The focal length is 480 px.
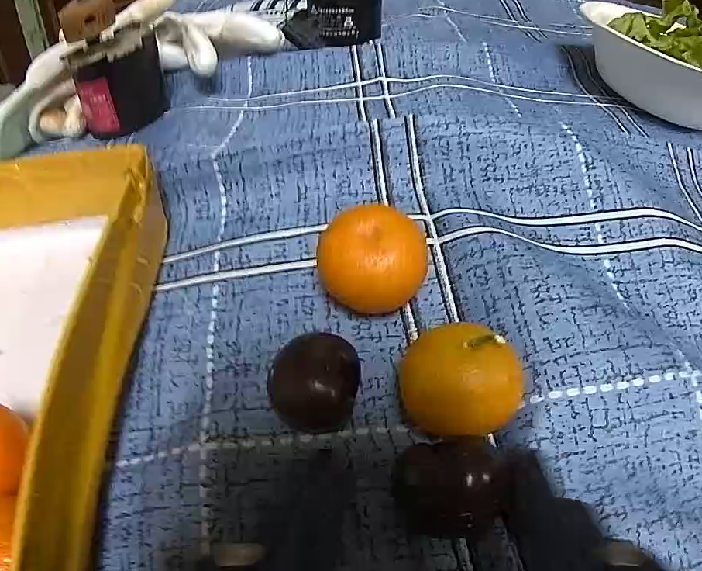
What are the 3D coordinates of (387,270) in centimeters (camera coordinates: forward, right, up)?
(14.6, 1.1, 0.5)

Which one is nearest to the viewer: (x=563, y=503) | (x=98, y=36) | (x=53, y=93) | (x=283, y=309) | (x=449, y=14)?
(x=563, y=503)

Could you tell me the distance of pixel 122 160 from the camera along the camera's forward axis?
0.175 meters

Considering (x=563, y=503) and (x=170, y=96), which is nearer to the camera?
(x=563, y=503)

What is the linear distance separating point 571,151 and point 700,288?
0.082 m

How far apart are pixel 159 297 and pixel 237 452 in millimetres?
75

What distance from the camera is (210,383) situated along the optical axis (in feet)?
0.492

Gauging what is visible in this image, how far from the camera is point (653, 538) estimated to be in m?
0.100

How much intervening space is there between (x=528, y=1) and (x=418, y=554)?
490mm

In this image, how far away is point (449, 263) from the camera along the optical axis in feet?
0.566

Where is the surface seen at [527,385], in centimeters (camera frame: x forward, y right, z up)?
(13.5, 5.3, -3.0)

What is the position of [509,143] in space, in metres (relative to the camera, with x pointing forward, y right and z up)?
(0.195, 0.067, 0.064)

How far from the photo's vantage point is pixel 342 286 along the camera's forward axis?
0.150 m

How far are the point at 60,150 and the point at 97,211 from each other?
0.116 metres

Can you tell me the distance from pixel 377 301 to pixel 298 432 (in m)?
0.047

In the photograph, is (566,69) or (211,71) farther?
(566,69)

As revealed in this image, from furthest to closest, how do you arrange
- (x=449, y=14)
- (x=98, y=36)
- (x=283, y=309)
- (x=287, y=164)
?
(x=449, y=14) > (x=98, y=36) > (x=287, y=164) > (x=283, y=309)

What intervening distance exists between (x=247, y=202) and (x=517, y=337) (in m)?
0.128

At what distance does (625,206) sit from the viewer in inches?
7.02

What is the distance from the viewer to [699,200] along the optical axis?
19.5 centimetres

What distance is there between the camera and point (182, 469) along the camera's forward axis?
12.9cm

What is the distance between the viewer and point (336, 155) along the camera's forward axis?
20.3 centimetres

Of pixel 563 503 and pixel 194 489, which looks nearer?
pixel 563 503
